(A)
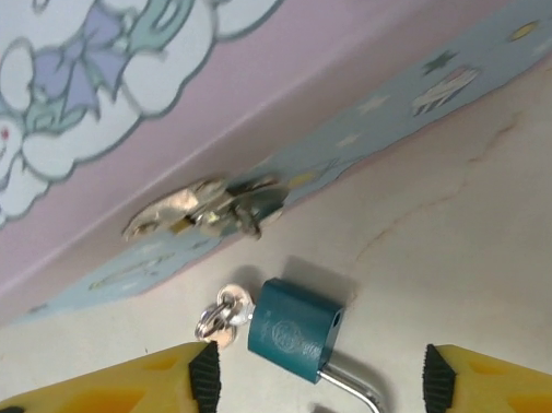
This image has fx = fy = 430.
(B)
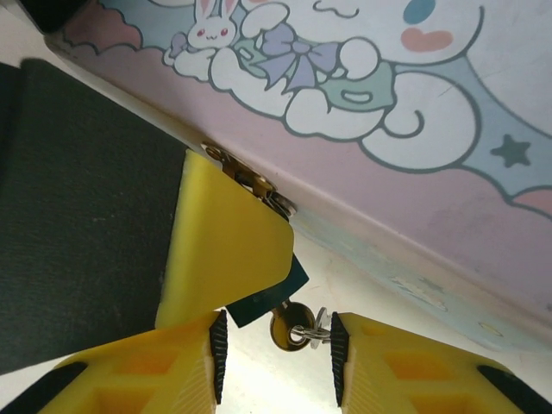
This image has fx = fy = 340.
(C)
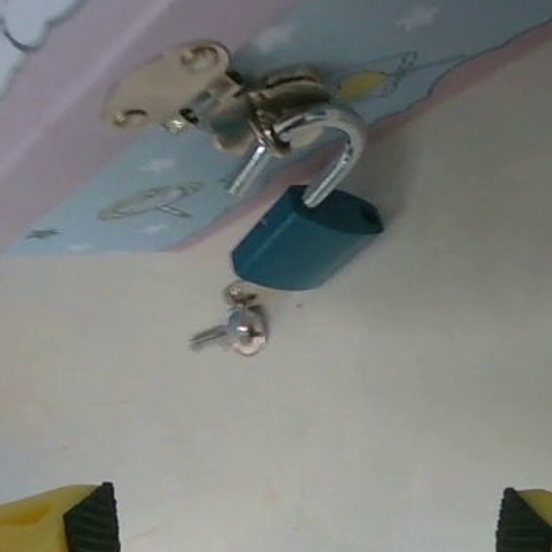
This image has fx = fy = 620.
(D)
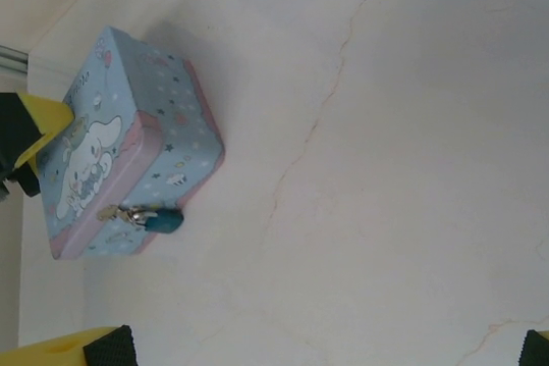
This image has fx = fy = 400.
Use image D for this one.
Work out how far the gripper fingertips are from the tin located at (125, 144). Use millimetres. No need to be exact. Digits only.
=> 250
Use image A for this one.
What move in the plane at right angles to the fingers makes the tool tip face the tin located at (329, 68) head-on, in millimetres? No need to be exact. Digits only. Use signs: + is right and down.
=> +1, -64
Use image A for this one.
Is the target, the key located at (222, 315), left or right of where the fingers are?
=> left
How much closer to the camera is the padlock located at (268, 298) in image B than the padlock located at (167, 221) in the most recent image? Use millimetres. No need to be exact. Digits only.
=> 250
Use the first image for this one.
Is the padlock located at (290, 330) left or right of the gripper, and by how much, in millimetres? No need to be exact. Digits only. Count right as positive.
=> -9
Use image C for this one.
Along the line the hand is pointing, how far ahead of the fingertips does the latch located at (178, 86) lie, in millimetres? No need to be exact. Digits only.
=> 23
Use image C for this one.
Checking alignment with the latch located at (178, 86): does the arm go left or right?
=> left
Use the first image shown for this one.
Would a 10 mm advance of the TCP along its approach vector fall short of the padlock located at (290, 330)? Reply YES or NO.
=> YES.
